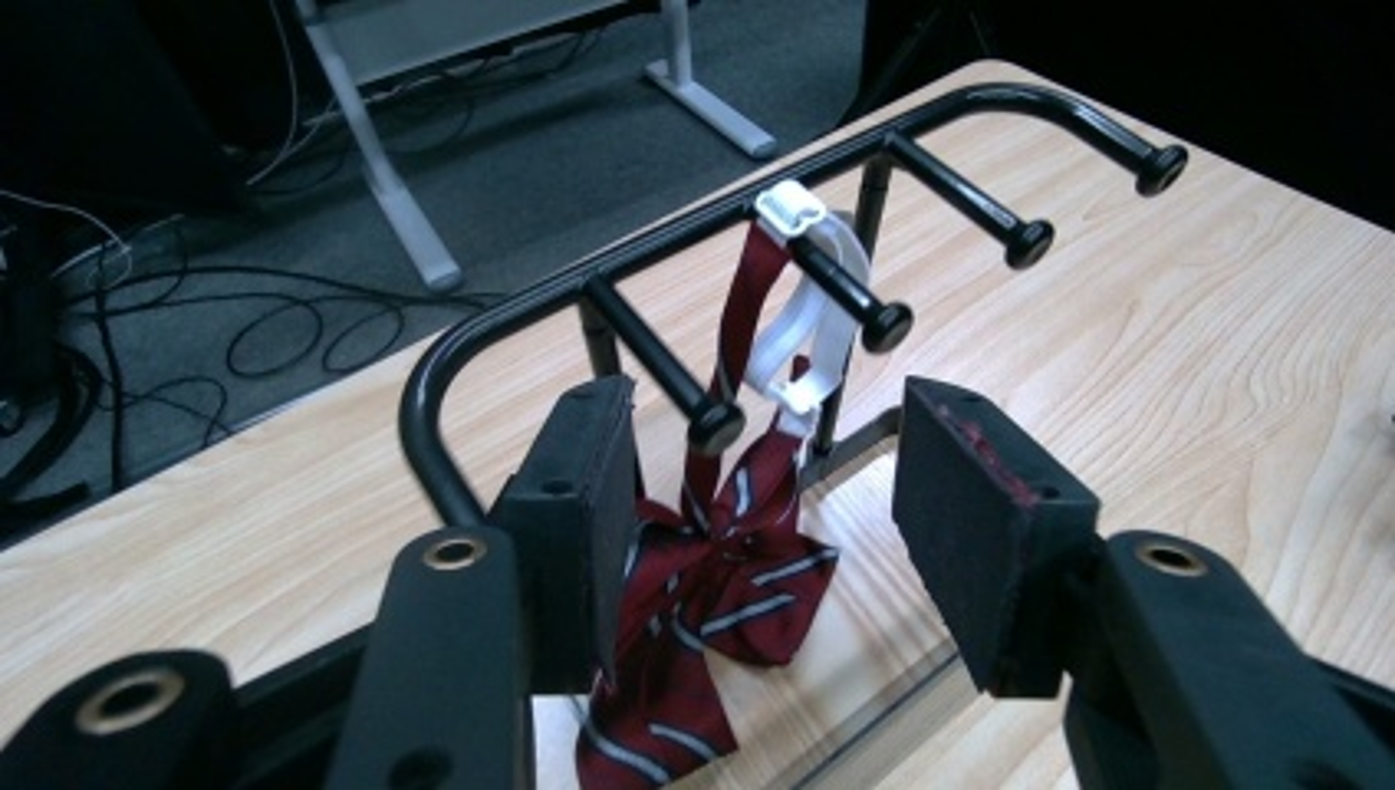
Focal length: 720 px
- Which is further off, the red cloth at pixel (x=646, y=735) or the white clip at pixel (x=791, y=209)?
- the red cloth
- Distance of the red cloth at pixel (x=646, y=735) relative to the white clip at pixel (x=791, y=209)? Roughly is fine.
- 19 centimeters
